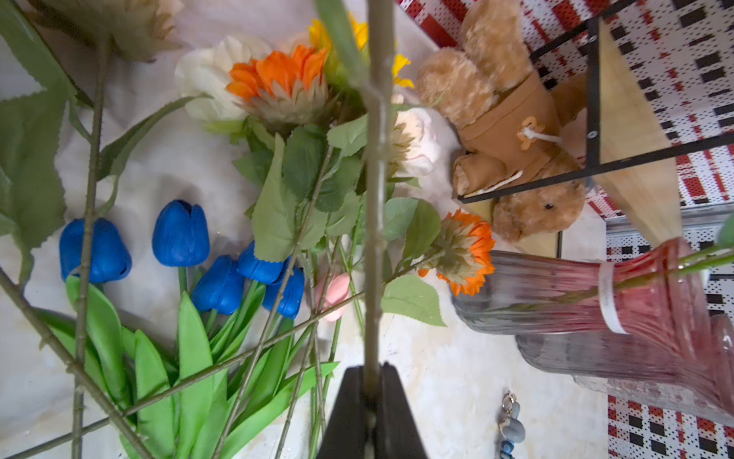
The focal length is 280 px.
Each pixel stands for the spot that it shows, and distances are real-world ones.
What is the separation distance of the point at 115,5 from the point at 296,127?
0.404 feet

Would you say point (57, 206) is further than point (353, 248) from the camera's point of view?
No

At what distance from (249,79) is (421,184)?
9.57 inches

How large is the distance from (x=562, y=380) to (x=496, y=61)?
52.0 cm

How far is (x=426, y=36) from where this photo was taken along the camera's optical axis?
42.1 cm

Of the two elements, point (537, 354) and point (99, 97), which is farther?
point (537, 354)

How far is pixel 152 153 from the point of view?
0.22 meters

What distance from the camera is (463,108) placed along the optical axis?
33.0 centimetres

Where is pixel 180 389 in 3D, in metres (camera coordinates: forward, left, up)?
(0.189, 0.122, -0.098)

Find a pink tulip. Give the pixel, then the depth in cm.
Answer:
[334,292], 26.0 cm

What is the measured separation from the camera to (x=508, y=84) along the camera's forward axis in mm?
350

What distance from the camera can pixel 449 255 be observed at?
32.1 cm

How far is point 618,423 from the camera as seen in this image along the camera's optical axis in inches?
25.04

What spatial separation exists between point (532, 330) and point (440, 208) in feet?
0.57

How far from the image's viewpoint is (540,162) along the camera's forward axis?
1.207 ft

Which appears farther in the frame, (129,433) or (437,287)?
(437,287)

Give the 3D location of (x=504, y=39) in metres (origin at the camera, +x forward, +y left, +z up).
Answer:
(0.312, -0.154, 0.200)

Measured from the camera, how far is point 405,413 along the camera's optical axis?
2.88 inches
